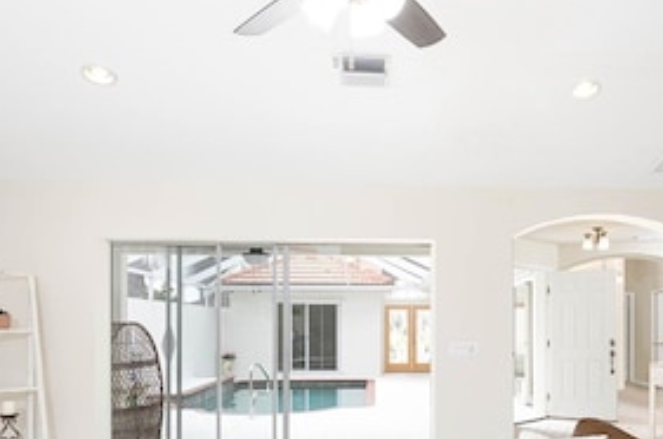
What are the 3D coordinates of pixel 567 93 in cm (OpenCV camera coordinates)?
(145, -74, 368)

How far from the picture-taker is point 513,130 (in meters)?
4.08

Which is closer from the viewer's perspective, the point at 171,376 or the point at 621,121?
the point at 621,121

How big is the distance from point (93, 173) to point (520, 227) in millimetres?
3265

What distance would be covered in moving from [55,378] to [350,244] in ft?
7.98

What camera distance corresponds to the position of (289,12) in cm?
240

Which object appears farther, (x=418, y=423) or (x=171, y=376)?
(x=418, y=423)

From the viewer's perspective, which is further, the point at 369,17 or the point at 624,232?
the point at 624,232

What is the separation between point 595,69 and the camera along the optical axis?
3458 millimetres

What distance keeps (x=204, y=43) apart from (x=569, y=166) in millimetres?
2629

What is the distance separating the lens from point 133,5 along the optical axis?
334 cm

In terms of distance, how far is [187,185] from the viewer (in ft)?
16.3

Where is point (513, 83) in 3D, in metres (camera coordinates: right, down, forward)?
(1.10, -0.77, 3.63)

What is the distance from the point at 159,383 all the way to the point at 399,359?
27.9ft

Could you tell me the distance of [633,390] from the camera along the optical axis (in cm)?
951

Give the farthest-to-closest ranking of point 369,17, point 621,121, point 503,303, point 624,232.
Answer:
point 624,232 → point 503,303 → point 621,121 → point 369,17

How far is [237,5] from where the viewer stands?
3258 millimetres

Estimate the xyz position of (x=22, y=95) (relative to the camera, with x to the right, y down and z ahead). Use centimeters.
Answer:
(-178, -68, 412)

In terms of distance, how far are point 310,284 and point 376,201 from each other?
1.67m

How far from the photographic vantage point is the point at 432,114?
13.0ft

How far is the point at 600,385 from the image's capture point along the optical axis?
7192mm

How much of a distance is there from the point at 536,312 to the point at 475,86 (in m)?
5.09

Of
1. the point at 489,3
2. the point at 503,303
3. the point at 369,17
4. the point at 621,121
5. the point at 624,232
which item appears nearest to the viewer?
the point at 369,17
